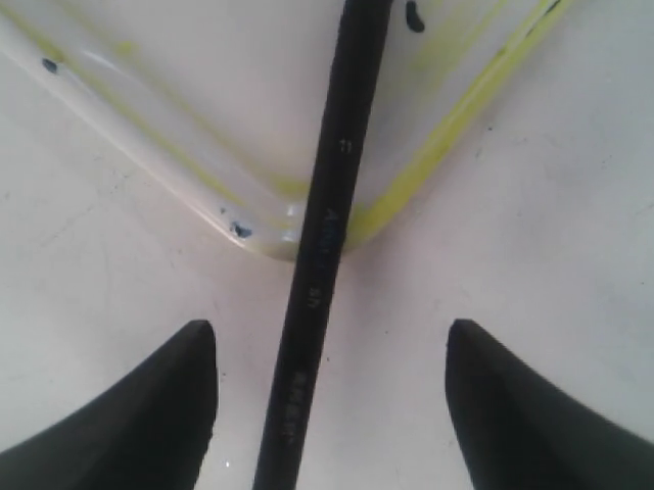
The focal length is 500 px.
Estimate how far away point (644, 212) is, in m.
0.160
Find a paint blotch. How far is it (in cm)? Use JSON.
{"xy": [414, 22], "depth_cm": 15.5}
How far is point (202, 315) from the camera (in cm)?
14.4
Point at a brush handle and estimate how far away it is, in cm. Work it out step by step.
Position in the image: (364, 20)
Edges: (300, 240), (341, 248)
Size in pixels = sqrt((341 - 300)^2 + (248 - 240)^2) = 42 px
Actual size ≈ 1.1 cm
Distance = focal length * actual size / size in pixels = 500 * 1.1 / 42 = 13.1 cm
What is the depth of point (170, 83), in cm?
14.7
